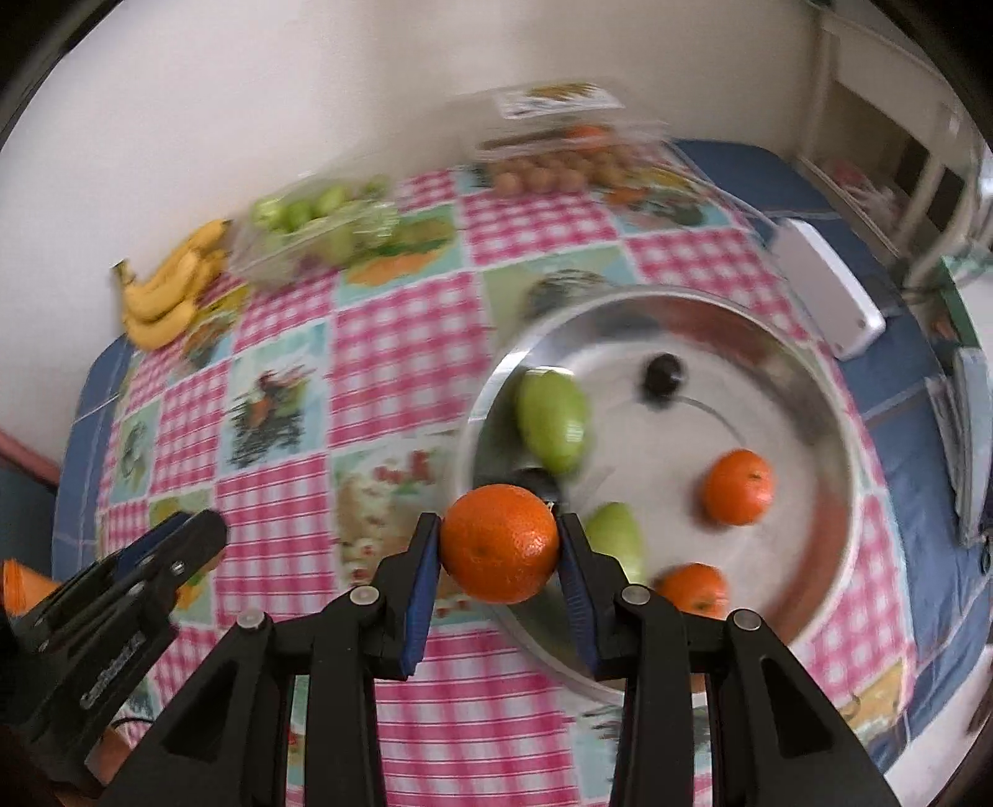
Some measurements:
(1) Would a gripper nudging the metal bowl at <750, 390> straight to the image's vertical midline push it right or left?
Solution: left
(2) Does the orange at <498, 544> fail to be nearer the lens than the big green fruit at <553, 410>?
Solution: no
